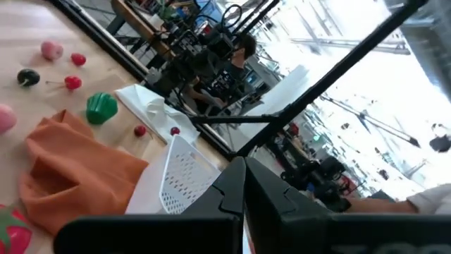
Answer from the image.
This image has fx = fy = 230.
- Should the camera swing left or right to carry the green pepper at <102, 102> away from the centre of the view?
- Right.
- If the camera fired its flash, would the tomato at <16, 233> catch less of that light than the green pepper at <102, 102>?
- No.
